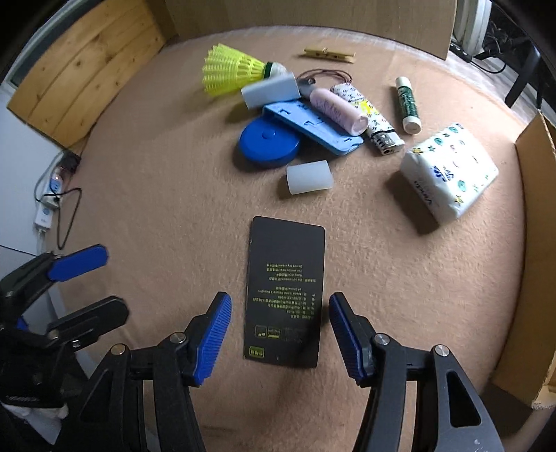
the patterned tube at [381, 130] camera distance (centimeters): 13.2
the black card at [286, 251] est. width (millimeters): 49
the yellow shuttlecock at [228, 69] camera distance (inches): 6.1
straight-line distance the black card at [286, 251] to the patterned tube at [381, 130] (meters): 0.115
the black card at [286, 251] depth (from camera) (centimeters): 14.0
